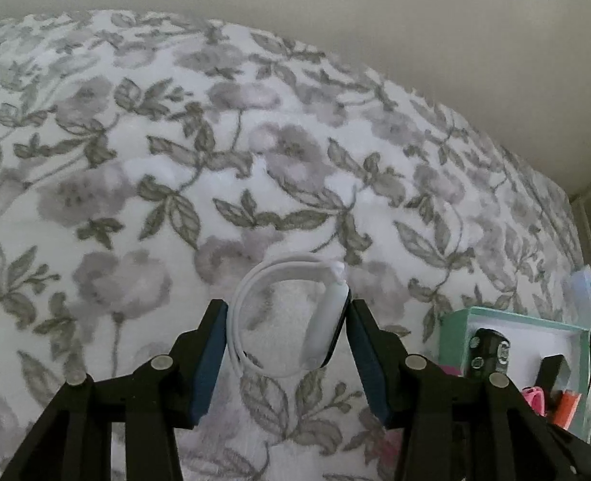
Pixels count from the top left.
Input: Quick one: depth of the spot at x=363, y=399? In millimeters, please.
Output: 172 millimeters
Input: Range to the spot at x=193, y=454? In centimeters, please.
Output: 13.1 centimeters
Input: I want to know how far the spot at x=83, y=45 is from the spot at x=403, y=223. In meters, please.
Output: 0.407 meters
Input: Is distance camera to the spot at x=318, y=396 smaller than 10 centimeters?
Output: Nope
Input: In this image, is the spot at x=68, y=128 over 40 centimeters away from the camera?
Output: Nope
